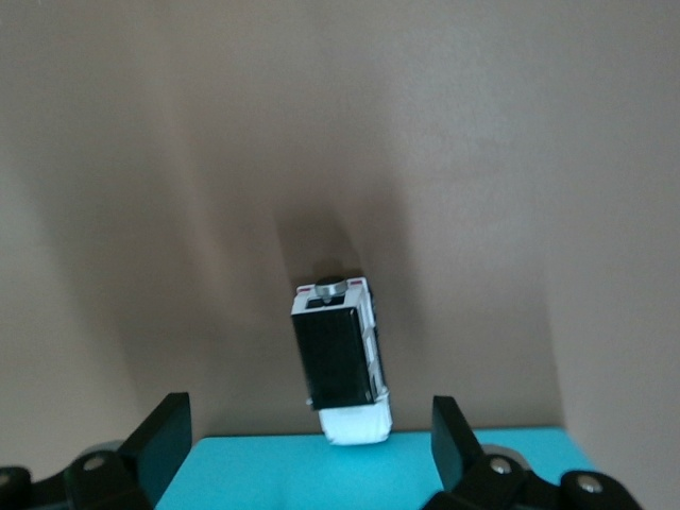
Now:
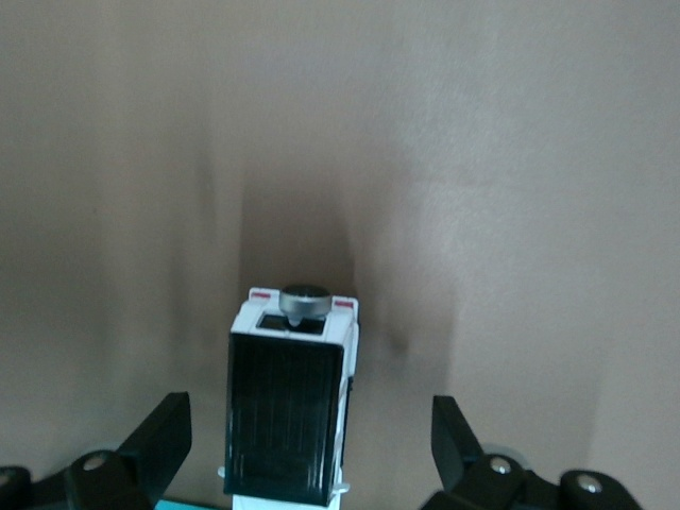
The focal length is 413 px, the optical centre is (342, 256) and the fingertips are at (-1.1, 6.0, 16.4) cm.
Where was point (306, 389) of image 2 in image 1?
[341, 337]
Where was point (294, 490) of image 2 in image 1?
[353, 398]
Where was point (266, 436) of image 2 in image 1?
[327, 370]
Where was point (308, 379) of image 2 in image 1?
[341, 331]
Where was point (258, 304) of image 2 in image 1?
[304, 295]
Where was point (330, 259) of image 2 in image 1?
[342, 256]
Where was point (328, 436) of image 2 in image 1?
[362, 361]
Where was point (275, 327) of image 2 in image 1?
[316, 306]
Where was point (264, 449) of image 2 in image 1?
[328, 377]
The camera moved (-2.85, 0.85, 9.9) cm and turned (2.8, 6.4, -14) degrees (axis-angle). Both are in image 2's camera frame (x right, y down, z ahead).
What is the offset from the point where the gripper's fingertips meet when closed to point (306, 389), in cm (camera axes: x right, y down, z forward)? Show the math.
Same point in image 1: (341, 337)
Lens distortion: small
With the camera's turn undone = (341, 337) rotated by (-2.8, -6.4, 14) degrees = (272, 350)
Disparity in y = 350 - 389 = -39 px
Pixels from centre = 350 - 256 = 94 px
Depth = (focal length * move down - pixels from centre * move ahead) / disparity = (413 * 0.85 - 94 * 9.9) / (-39) = (351.05 - 930.6) / (-39) = -579.55 / (-39) = 14.9 cm
Right of the camera = (x - centre x) * depth / focal length = (306 - 342) * 14.9 / 413 = -1.3 cm
Down from the camera = (y - centre y) * depth / focal length = (389 - 256) * 14.9 / 413 = 4.8 cm
Offset = (right, down, depth) - fingertips = (-1.3, 4.8, 14.9) - (-1.1, 6.0, 16.4) = (-0.2, -1.2, -1.5) cm
Is that point where the fingertips would close? maybe
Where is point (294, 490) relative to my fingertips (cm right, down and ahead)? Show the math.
Same point in image 1: (353, 398)
Lens distortion: small
With the camera's turn undone = (353, 398) rotated by (-2.8, -6.4, 14) degrees = (269, 415)
Disparity in y = 415 - 490 = -75 px
Pixels from centre = 415 - 256 = 159 px
Depth = (focal length * move down - pixels from centre * move ahead) / disparity = (413 * 0.85 - 159 * 9.9) / (-75) = (351.05 - 1574.1) / (-75) = -1223.05 / (-75) = 16.3 cm
Right of the camera = (x - centre x) * depth / focal length = (294 - 342) * 16.3 / 413 = -1.9 cm
Down from the camera = (y - centre y) * depth / focal length = (490 - 256) * 16.3 / 413 = 9.2 cm
Offset = (right, down, depth) - fingertips = (-1.9, 9.2, 16.3) - (-1.1, 6.0, 16.4) = (-0.8, 3.2, -0.1) cm
Is that point where the fingertips would close? no
